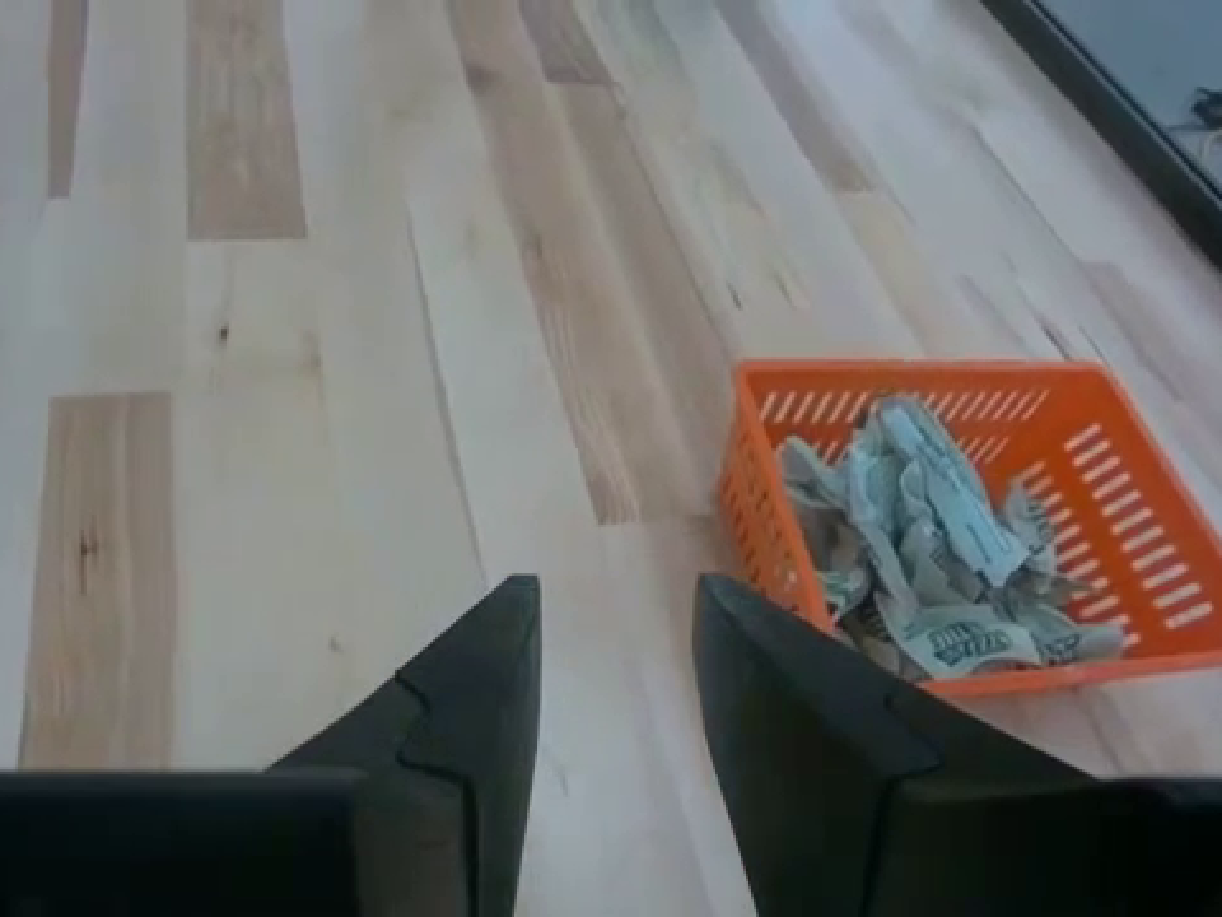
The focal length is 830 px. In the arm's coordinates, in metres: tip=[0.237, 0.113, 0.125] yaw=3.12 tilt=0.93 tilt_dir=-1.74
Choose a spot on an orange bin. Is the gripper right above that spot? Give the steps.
Orange bin: at (1042, 421)
Going straight down, the gripper lands at: (477, 806)
Error right in the picture ≈ 0.206 m
Error up in the picture ≈ 0.137 m
Picture right, in the arm's axes = (cos(yaw), sin(yaw)) = (cos(3.12), sin(3.12)) = (-1.000, 0.022)
Picture up, in the arm's axes = (-sin(yaw), cos(yaw)) = (-0.022, -1.000)
Move = error right × picture right + error up × picture up = 0.206 × (-1.000, 0.022) + 0.137 × (-0.022, -1.000) = (-0.209, -0.132) m
Goal = tip + move = (0.237, 0.113) + (-0.209, -0.132) = (0.028, -0.019) m
Distance to move = √((-0.209)² + (-0.132)²) = 0.247 m
Lined up (within 0.02 m)? 0.247 ≥ 0.02, so no
